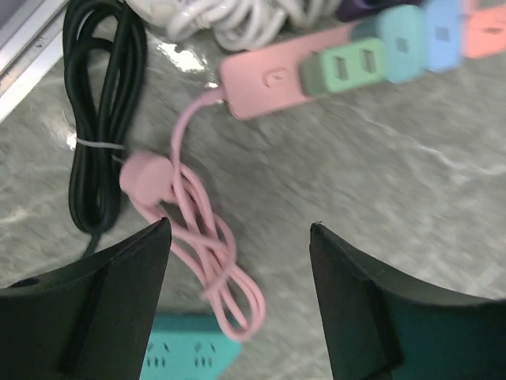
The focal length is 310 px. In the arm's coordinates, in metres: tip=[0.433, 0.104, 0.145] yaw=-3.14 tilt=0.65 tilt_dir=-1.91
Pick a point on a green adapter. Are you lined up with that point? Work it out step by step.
Green adapter: pixel (343, 64)
Where the gripper would land if it went straight down: (210, 174)
Gap right in the picture ≈ 0.071 m
Gap up in the picture ≈ 0.081 m
Picture right, in the arm's axes = (cos(yaw), sin(yaw)) = (cos(-3.14), sin(-3.14)) = (-1.000, -0.002)
Picture up, in the arm's axes = (-sin(yaw), cos(yaw)) = (0.002, -1.000)
Move = gap right · picture right + gap up · picture up = 0.071 · (-1.000, -0.002) + 0.081 · (0.002, -1.000) = (-0.071, -0.081) m
Goal = tip + move = (0.433, 0.104) + (-0.071, -0.081) = (0.362, 0.023) m
Length of the move = √((-0.071)² + (-0.081)²) = 0.108 m
Lined up (within 0.02 m)? 0.108 ≥ 0.02, so no
